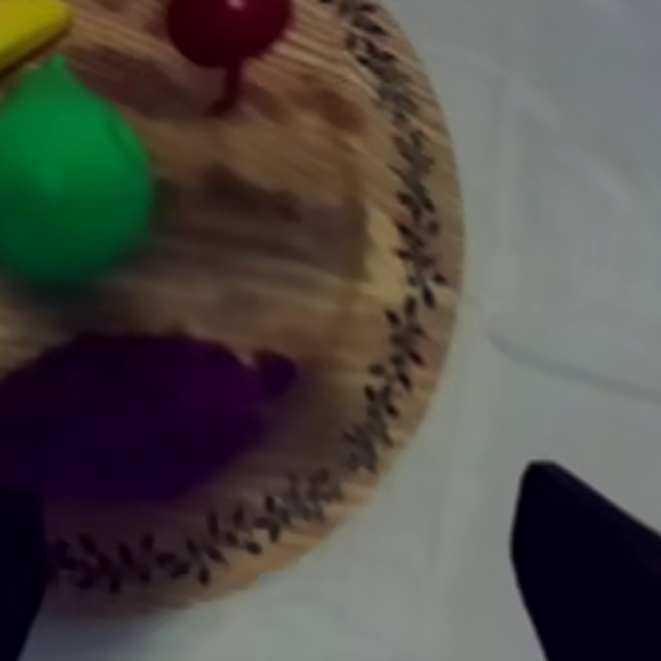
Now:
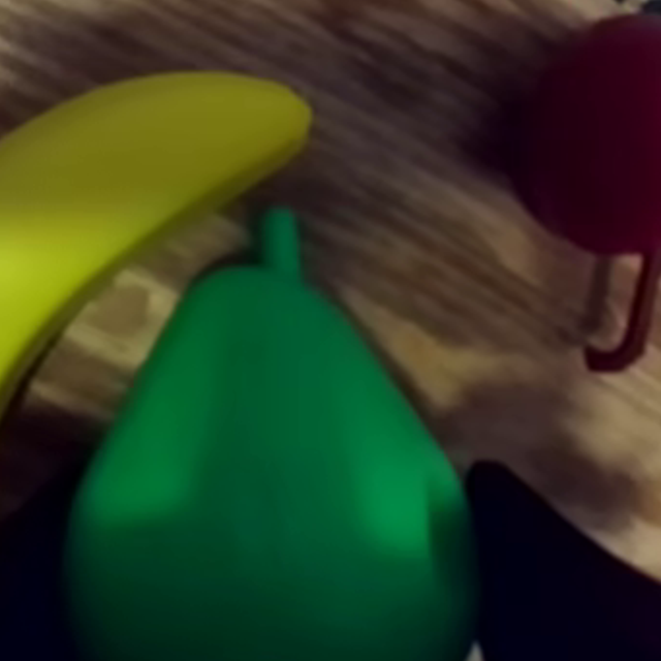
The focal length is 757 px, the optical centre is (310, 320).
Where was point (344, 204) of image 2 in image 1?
[90, 55]
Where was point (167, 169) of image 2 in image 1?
[11, 27]
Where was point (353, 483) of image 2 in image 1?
[87, 117]
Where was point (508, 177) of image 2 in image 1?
[171, 38]
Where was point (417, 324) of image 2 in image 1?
[129, 108]
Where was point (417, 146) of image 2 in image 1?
[124, 27]
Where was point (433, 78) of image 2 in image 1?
out of view
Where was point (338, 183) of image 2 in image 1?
[87, 45]
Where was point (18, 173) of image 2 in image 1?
out of view
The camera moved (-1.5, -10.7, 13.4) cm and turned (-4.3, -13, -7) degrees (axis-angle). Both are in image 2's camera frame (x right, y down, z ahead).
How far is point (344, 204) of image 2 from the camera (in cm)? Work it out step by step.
Match in image 1: (90, 55)
Lens distortion: too large to triangulate
Depth ≈ 13.7 cm
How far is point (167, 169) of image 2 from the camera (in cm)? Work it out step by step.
Match in image 1: (11, 27)
Lens distortion: too large to triangulate
Depth ≈ 10.8 cm
